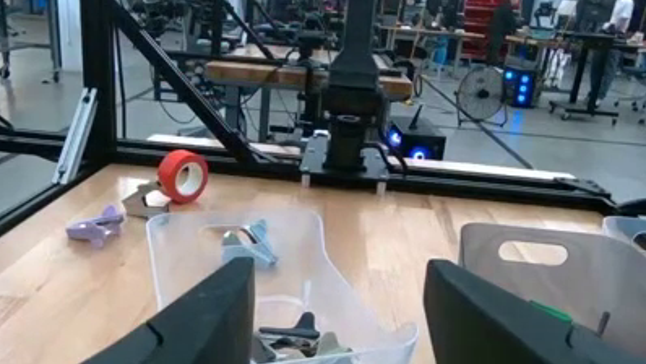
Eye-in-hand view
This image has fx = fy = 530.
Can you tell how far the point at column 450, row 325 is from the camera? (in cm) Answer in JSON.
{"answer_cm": 9.2}
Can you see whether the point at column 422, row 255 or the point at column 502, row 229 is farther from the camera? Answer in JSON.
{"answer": "point at column 422, row 255"}
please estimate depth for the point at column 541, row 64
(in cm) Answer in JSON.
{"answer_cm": 476.6}
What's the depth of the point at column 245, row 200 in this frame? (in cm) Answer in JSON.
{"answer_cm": 67.7}
